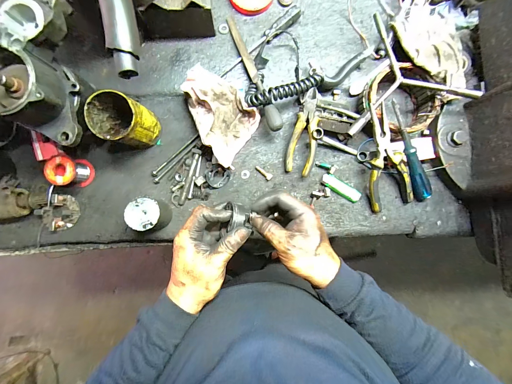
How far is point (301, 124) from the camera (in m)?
0.445
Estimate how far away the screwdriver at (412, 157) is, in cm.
43.4
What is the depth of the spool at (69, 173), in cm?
44.3
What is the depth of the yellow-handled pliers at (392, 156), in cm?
43.9
